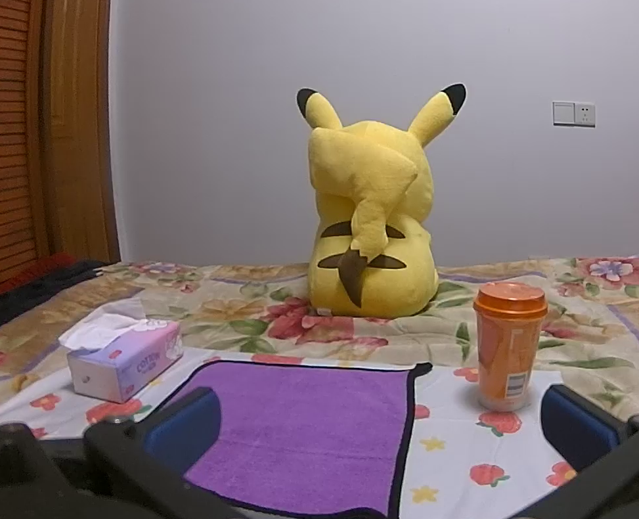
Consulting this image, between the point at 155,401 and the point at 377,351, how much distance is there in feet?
1.123

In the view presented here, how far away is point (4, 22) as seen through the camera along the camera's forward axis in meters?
0.858

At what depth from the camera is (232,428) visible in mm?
494

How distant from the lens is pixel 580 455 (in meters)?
0.096

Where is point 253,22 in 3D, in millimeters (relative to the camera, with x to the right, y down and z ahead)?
(-291, -961, 1811)

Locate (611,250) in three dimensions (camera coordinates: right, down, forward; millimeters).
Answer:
(1142, -43, 1668)

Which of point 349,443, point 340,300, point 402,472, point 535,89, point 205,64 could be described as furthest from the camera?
point 205,64

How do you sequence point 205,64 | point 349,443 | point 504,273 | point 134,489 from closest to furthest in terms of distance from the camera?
point 134,489 < point 349,443 < point 504,273 < point 205,64

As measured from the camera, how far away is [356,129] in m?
0.865

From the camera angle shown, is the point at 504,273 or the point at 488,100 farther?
the point at 488,100

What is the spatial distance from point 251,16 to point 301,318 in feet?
4.820

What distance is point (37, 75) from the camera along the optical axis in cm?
99.2

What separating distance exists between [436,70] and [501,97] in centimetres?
26.5

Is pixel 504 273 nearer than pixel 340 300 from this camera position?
No

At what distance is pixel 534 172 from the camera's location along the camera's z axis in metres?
1.688

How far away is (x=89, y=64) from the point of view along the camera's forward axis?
73.46 inches

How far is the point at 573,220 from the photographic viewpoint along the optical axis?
1686mm

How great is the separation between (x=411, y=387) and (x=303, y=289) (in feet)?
1.689

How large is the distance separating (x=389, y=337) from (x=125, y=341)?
41.9 centimetres

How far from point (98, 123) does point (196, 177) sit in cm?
54.2

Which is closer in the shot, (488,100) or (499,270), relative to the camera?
(499,270)

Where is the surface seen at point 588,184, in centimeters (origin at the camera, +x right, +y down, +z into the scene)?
(101.8, -29.8, 163.9)

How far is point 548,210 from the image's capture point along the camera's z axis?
67.09 inches
